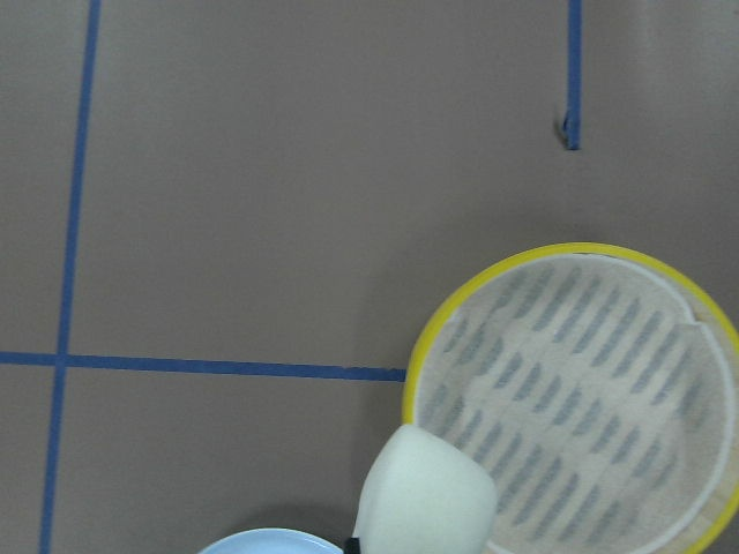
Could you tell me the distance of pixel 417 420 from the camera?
1.226 feet

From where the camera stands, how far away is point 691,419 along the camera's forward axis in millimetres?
364

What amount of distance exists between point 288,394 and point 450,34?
312mm

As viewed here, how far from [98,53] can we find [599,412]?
1.612 feet

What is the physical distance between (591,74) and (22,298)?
1.622ft

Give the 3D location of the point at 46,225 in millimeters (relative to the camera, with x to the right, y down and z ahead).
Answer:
(-271, -45, 449)

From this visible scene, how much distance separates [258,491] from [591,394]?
0.855 feet

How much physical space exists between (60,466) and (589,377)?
41.9 centimetres

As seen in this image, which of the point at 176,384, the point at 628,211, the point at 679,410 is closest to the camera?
the point at 679,410

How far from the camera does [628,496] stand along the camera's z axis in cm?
36.7

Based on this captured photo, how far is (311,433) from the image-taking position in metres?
0.417

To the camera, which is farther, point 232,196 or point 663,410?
point 232,196

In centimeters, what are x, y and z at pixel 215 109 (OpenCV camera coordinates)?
(-12.7, -14.0, 44.1)

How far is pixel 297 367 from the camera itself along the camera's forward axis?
0.421m

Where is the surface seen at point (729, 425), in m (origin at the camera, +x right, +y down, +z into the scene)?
(0.237, 0.096, 0.351)

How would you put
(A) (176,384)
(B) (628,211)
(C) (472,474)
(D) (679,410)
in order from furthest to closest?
(A) (176,384) → (B) (628,211) → (D) (679,410) → (C) (472,474)

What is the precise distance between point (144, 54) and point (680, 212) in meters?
0.447

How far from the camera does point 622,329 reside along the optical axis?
1.224ft

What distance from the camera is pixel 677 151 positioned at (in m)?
0.401

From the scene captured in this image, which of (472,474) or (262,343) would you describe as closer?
(472,474)

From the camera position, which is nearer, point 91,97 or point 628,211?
point 628,211

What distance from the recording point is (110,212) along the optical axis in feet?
1.459

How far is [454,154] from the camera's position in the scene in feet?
1.372
